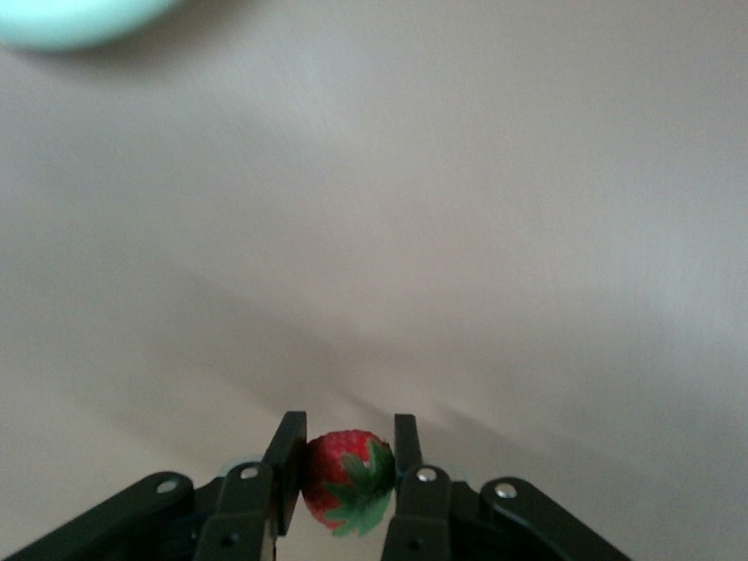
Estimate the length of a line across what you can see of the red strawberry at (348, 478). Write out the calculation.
Real size ≈ 3.1 cm
Edges: (348, 430), (348, 533)
Size in pixels = 533 − 430 = 103 px
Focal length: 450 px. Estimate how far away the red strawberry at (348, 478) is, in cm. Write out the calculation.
Distance = focal length × real size / size in pixels = 450 × 3.1 / 103 = 13.5 cm
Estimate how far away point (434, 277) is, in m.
0.187
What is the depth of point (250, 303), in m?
0.201
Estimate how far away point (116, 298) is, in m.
0.210
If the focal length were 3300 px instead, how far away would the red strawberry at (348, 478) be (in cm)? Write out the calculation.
Distance = focal length × real size / size in pixels = 3300 × 3.1 / 103 = 99.3 cm
